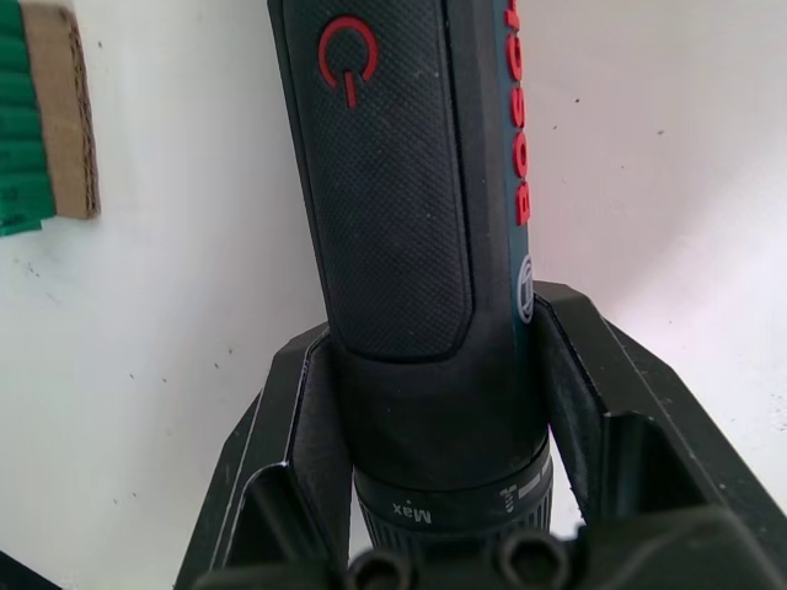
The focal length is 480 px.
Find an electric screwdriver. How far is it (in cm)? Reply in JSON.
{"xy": [406, 95], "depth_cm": 6.3}
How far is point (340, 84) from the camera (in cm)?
6.6
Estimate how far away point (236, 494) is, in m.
0.06
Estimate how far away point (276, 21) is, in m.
0.07
